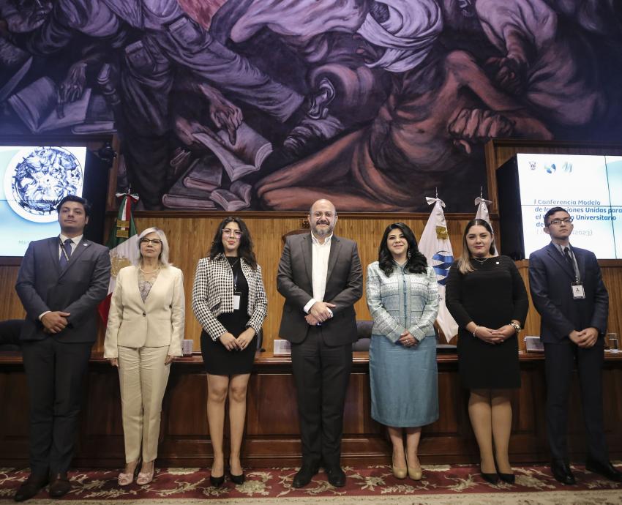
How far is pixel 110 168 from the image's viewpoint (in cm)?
486

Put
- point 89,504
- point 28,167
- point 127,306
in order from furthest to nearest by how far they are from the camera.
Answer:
point 28,167, point 127,306, point 89,504

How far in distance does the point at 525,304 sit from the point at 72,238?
2899 millimetres

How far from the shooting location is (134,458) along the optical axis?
240cm

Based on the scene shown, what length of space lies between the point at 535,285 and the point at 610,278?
9.23 feet

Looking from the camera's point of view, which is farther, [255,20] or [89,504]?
[255,20]

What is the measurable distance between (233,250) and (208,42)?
354 cm

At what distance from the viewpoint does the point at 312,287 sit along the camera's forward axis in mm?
2525

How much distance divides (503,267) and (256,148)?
10.8ft

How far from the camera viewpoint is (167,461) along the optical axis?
266 cm

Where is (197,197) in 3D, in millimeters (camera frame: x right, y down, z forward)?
(-1362, -661, 4832)

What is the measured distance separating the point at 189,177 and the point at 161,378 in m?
2.95

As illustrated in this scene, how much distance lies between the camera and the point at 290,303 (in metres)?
2.52

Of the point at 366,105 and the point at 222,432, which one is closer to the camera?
the point at 222,432

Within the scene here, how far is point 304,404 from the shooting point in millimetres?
2400

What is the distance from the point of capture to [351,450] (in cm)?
270

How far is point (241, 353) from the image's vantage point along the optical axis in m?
2.45

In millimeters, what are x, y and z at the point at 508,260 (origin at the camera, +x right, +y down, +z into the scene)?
(1271, 49, 2592)

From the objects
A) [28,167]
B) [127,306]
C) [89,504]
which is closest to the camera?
[89,504]

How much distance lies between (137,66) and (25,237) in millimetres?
2430

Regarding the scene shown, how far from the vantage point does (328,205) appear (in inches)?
102

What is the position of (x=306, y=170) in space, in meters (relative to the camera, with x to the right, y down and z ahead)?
(-0.06, -0.99, 4.89)
